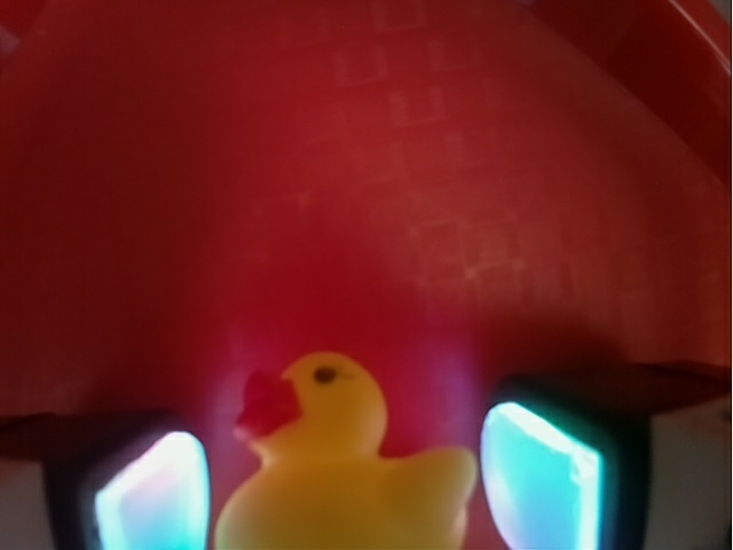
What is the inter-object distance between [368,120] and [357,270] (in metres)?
0.029

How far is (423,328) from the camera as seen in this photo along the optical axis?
71 mm

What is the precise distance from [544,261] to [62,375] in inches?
3.85

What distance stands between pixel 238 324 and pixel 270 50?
53 mm

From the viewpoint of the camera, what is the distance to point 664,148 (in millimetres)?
71

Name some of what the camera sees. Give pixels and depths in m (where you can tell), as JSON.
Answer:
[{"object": "yellow duck", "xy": [344, 481]}, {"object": "red tray", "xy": [377, 172], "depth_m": 0.072}]

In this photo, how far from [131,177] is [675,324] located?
0.112m

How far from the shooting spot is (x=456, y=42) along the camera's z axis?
7.1 centimetres

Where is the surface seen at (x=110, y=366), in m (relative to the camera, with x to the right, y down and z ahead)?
(-0.046, 0.017, 0.071)

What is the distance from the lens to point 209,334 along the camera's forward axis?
0.070m

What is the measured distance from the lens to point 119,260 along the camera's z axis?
7.1 cm

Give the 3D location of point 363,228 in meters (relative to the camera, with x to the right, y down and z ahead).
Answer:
(0.003, -0.010, 0.072)

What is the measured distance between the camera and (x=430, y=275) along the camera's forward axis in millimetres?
72

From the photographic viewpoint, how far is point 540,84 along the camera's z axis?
0.233ft

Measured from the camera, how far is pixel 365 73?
7.1cm
